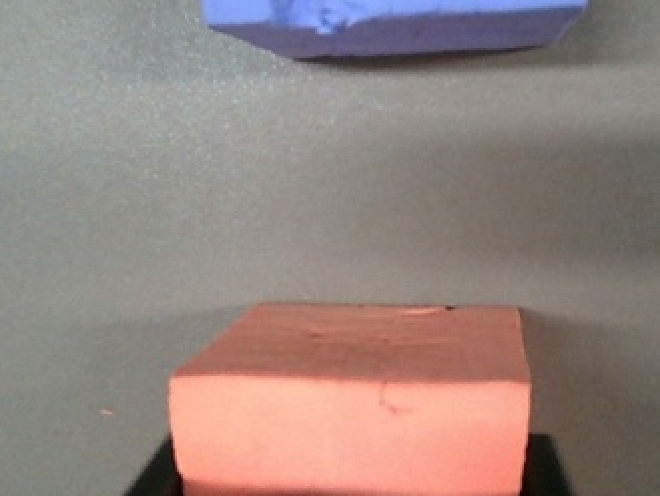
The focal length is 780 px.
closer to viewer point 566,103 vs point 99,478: point 566,103
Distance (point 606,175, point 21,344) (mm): 151
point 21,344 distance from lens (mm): 207
